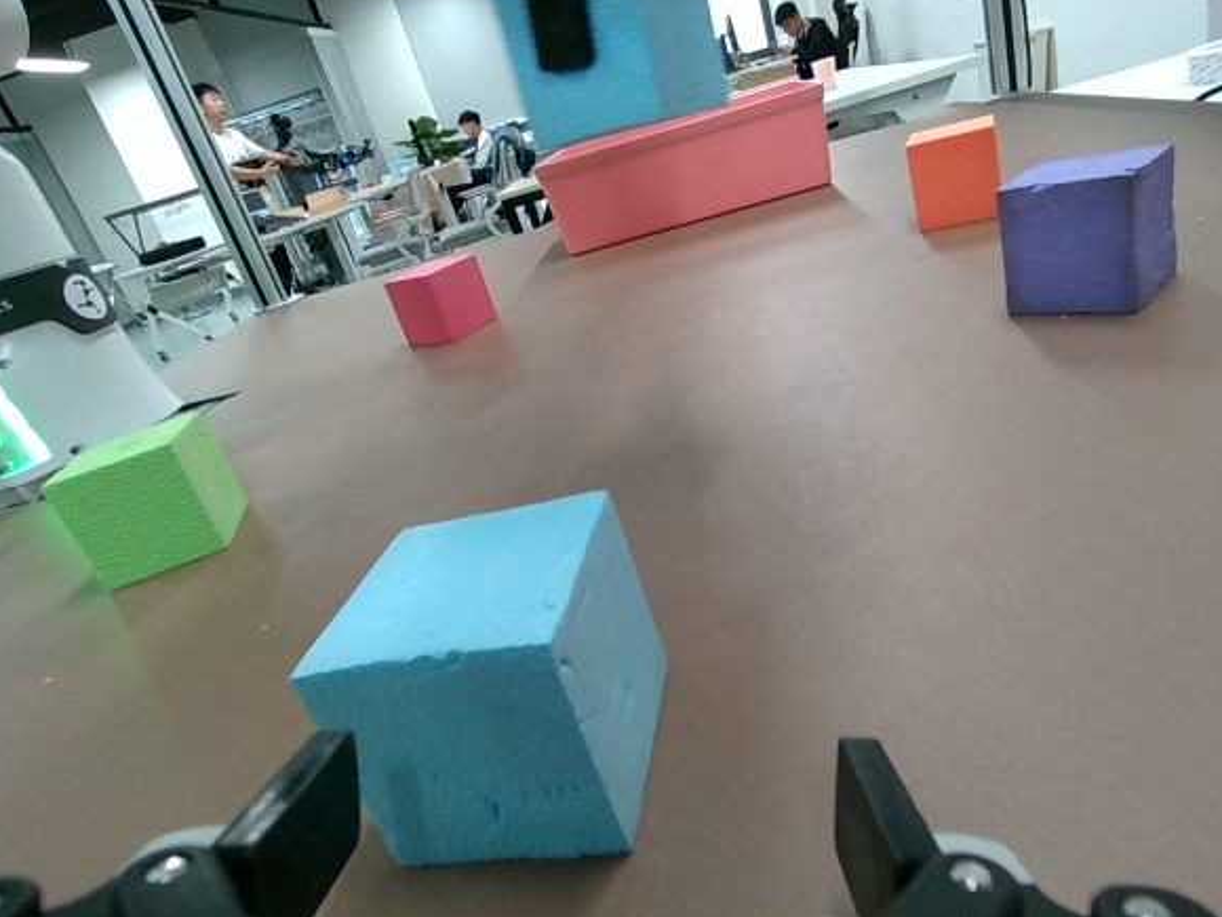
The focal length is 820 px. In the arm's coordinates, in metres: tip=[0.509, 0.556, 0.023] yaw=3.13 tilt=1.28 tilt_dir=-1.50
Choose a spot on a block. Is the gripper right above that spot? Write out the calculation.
Block: pixel (491, 665)
Going straight down, the gripper lands at: (604, 753)
Error right in the image ≈ -0.016 m
Error up in the image ≈ 0.004 m
Image right, in the arm's axes = (cos(yaw), sin(yaw)) = (cos(3.13), sin(3.13)) = (-1.000, 0.012)
Image up, in the arm's axes = (-sin(yaw), cos(yaw)) = (-0.012, -1.000)
Move = error right × image right + error up × image up = -0.016 × (-1.000, 0.012) + 0.004 × (-0.012, -1.000) = (0.016, -0.004) m
Target = tip + move = (0.509, 0.556) + (0.016, -0.004) = (0.525, 0.552) m
Distance to move = √(0.016² + (-0.004)²) = 0.016 m
Lined up (within 0.02 m)? 0.016 < 0.02, so yes
